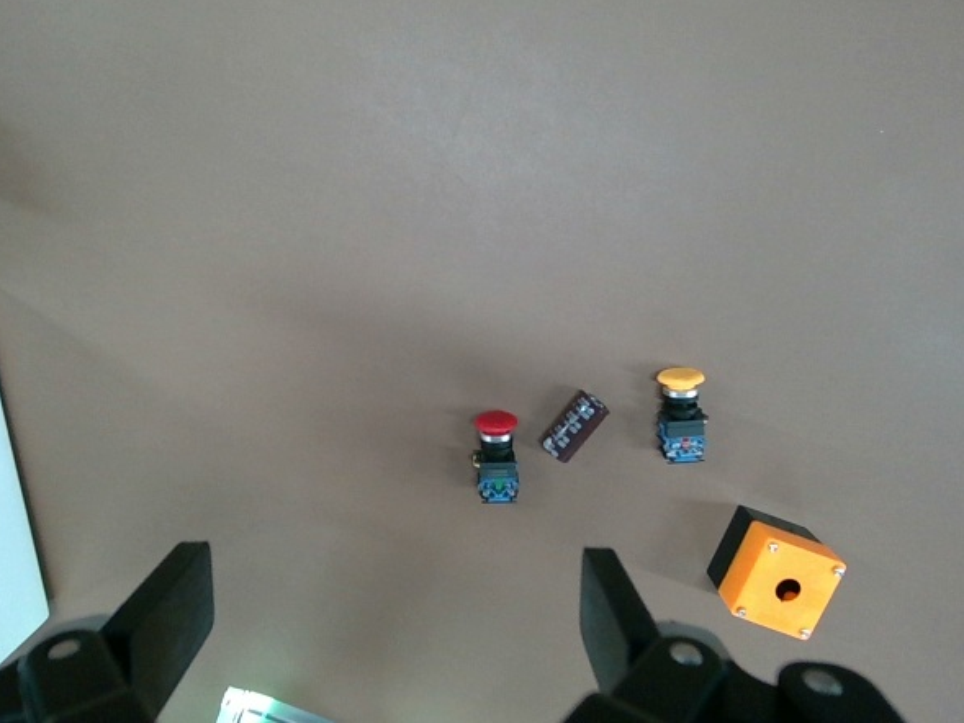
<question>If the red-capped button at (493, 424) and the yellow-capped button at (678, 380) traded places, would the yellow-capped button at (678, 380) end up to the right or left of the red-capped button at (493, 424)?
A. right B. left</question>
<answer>B. left</answer>
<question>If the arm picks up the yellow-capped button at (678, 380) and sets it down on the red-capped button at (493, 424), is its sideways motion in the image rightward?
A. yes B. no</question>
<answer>B. no</answer>
